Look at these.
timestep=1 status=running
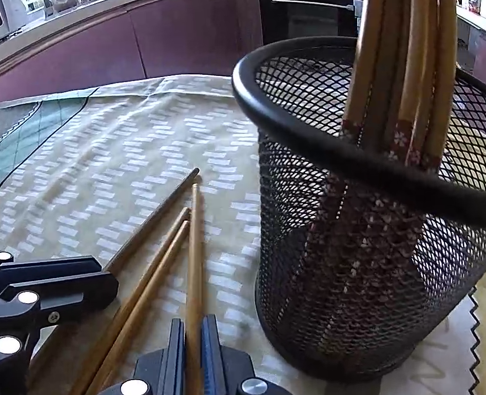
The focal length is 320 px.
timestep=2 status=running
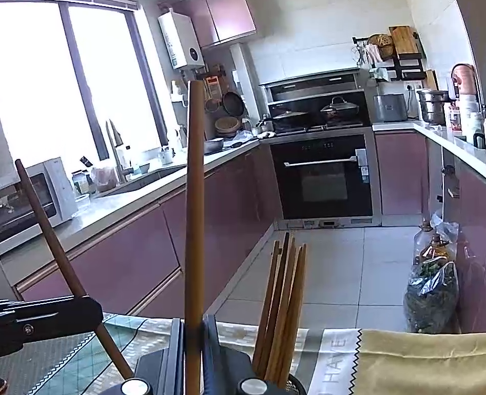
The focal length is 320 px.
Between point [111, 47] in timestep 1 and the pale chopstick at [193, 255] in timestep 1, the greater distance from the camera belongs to point [111, 47] in timestep 1.
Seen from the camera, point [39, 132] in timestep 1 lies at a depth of 269 mm.
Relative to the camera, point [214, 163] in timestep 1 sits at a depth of 204 mm.
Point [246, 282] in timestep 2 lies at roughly 1995 mm from the camera.
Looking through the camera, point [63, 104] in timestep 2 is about 1636 mm away.
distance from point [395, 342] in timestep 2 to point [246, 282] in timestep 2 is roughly 1709 mm
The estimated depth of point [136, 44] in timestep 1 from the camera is 1045 mm.
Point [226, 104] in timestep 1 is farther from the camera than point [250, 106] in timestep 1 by 201 mm.
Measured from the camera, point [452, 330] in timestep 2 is 1095 mm away.
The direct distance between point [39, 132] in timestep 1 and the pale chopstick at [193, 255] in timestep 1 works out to 241 mm.
